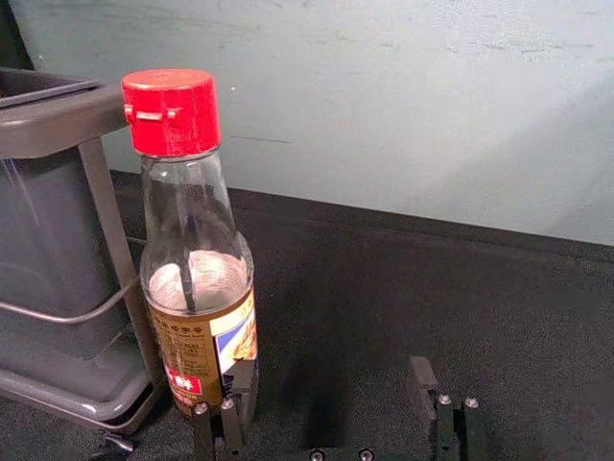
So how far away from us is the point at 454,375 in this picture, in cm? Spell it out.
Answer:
twenty-four centimetres
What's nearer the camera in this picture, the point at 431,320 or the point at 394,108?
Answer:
the point at 431,320
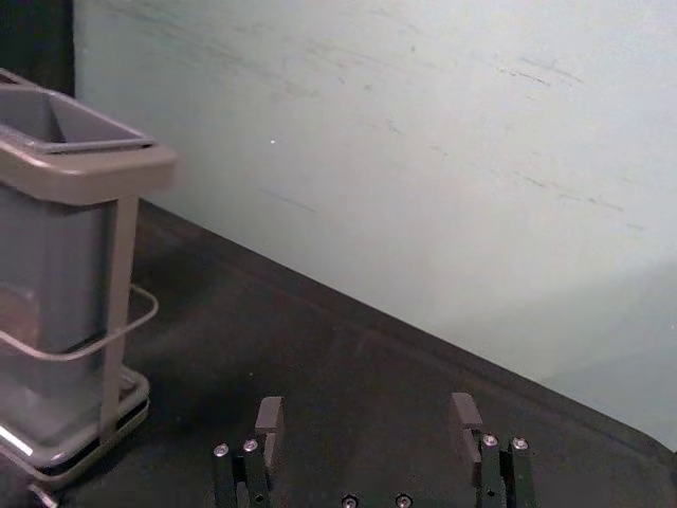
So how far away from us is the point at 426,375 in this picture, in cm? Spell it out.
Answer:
thirty-six centimetres
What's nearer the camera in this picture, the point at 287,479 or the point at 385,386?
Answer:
the point at 287,479
